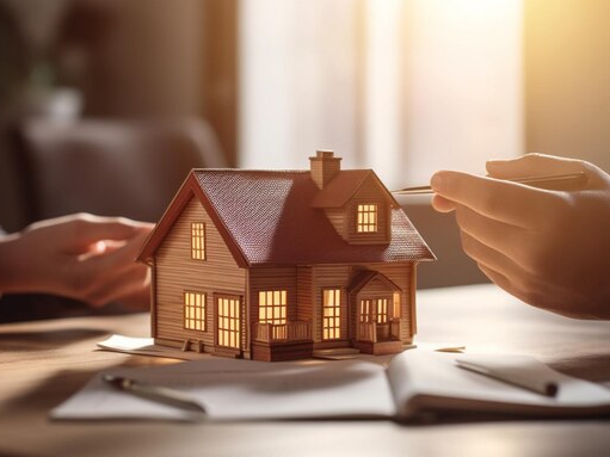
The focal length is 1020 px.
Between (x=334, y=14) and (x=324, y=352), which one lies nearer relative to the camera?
(x=324, y=352)

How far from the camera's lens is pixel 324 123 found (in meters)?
3.93

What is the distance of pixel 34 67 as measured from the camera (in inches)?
186

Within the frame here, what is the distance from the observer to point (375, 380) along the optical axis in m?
0.86

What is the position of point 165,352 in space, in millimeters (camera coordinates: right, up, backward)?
(-145, -129, -1057)

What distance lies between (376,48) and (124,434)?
3159mm

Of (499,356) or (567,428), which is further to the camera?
(499,356)

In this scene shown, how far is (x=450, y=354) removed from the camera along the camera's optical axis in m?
0.98

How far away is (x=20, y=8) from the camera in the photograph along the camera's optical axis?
4.84 metres

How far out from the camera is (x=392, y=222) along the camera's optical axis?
43.6 inches

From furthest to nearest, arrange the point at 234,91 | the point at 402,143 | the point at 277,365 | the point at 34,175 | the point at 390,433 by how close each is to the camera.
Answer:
1. the point at 234,91
2. the point at 402,143
3. the point at 34,175
4. the point at 277,365
5. the point at 390,433

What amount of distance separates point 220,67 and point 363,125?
0.96 m

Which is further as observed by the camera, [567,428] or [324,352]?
[324,352]

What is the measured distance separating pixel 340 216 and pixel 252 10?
3.37m

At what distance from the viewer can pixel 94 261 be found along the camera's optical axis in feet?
4.42

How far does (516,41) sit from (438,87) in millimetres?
382

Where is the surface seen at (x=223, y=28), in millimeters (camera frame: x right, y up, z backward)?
(-353, 872, -4424)

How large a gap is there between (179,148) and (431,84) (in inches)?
47.9

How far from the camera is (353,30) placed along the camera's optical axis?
3783 mm

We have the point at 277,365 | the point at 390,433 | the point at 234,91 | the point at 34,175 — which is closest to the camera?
the point at 390,433

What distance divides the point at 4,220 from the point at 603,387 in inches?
167

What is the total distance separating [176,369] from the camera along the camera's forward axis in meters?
0.90

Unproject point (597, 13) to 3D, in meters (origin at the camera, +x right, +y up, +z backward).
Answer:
(0.58, 0.43, -2.03)
